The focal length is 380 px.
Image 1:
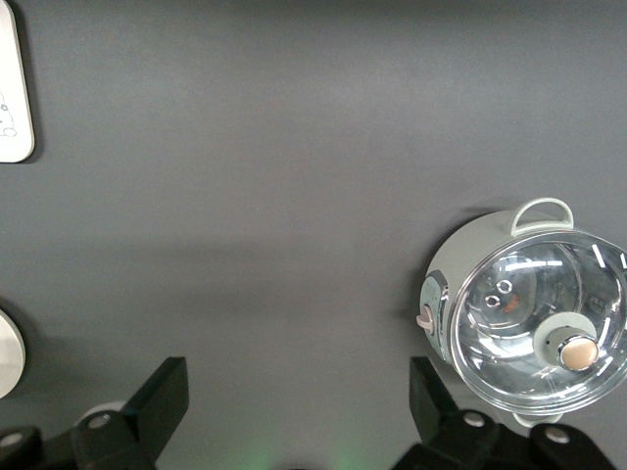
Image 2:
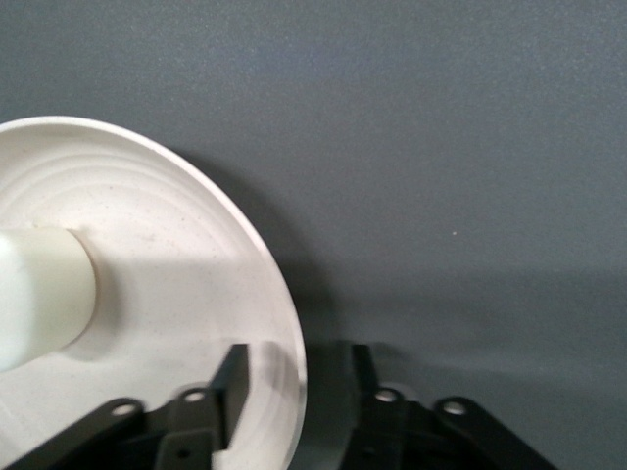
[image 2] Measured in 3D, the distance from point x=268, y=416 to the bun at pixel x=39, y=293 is 102 mm.
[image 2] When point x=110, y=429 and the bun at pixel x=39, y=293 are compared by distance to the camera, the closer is point x=110, y=429.
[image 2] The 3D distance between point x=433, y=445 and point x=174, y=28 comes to 178 mm.
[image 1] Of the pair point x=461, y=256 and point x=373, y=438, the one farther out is point x=373, y=438.
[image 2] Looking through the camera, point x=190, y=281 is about 168 mm away.
